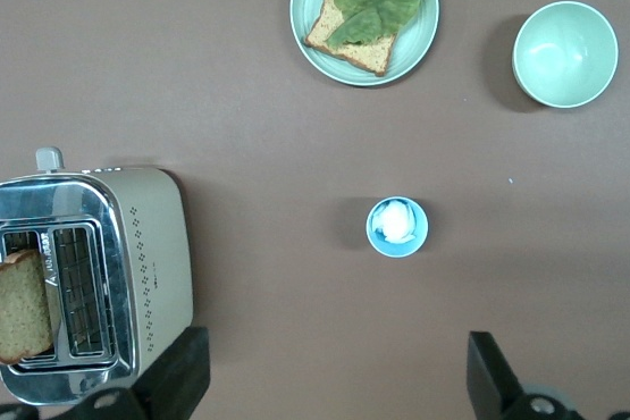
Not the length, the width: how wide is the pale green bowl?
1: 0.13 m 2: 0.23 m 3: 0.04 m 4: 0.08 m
1

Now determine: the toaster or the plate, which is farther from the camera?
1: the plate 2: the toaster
1

